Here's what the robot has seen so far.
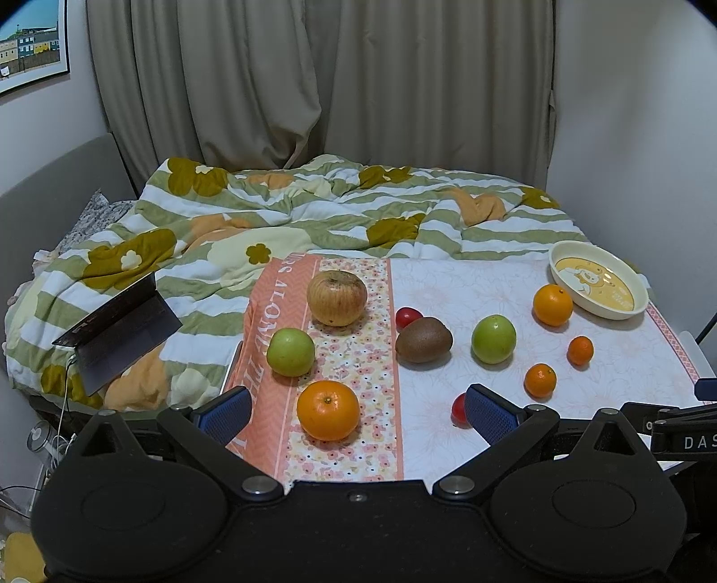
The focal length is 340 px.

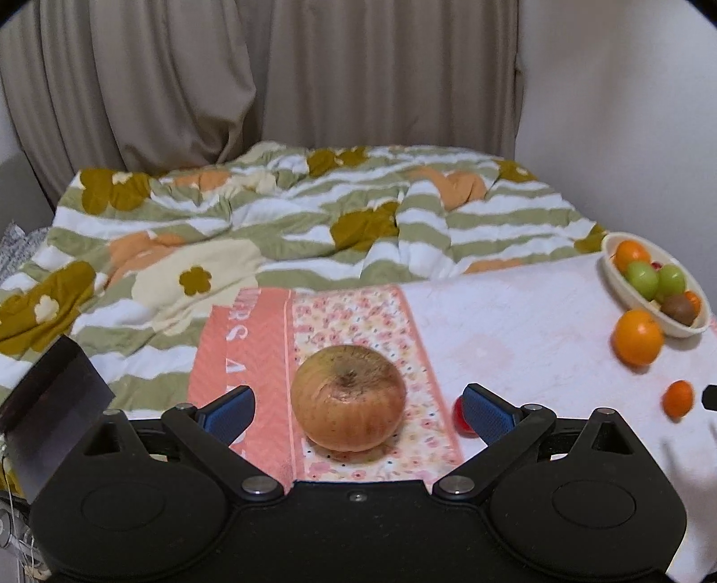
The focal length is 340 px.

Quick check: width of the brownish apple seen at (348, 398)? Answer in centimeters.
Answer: It's about 6.9 cm across.
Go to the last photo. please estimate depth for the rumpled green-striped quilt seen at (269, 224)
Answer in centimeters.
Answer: The rumpled green-striped quilt seen at (269, 224) sits about 75.0 cm away.
